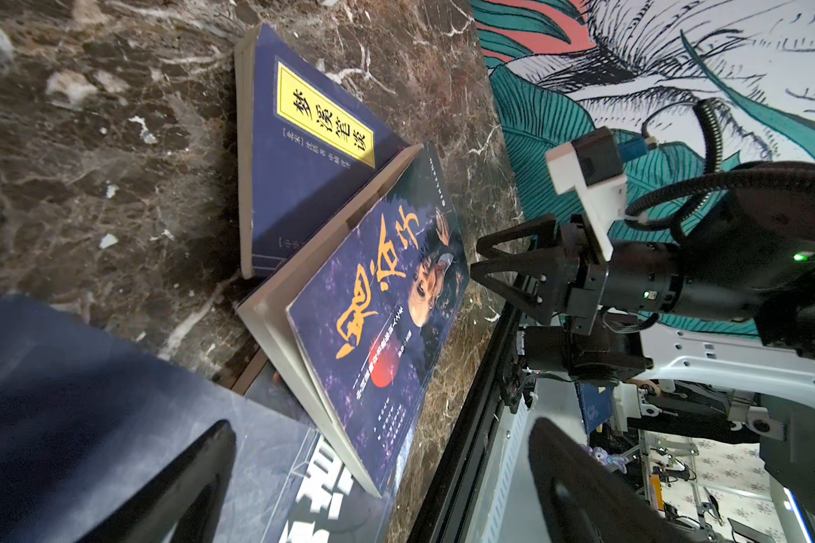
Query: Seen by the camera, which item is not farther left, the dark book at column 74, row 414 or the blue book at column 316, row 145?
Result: the blue book
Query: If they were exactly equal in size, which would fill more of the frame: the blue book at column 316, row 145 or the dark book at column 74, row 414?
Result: the dark book
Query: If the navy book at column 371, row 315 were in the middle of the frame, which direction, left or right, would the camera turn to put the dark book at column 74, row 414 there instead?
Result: left
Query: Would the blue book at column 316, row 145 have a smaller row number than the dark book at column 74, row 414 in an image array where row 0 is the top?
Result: yes
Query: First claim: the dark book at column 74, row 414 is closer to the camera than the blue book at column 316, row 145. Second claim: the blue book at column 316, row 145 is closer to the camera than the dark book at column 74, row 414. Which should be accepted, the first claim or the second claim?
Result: the first claim
